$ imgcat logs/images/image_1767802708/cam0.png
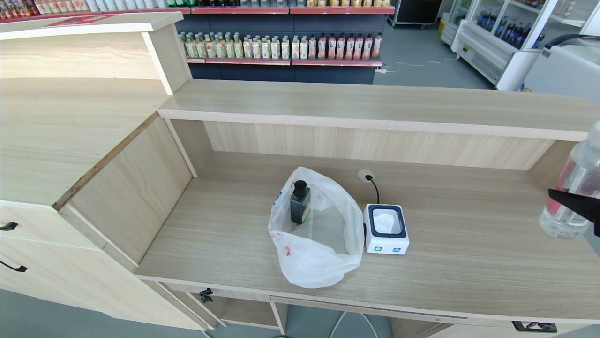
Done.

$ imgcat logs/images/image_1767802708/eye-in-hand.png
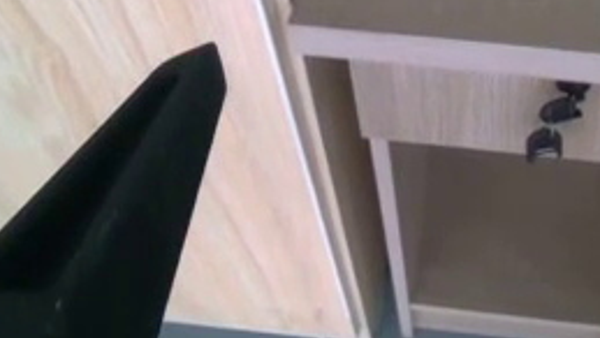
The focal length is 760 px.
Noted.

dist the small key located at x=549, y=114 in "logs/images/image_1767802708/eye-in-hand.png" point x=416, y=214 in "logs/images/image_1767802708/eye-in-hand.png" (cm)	43.7
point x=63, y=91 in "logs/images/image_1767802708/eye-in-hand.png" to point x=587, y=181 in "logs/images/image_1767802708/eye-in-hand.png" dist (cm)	70.4
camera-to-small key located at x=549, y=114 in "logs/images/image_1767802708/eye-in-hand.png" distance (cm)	46.6
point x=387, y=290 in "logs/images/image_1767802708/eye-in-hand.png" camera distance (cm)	110.4
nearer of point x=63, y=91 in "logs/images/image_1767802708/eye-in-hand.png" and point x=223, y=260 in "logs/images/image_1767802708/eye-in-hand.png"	point x=63, y=91 in "logs/images/image_1767802708/eye-in-hand.png"
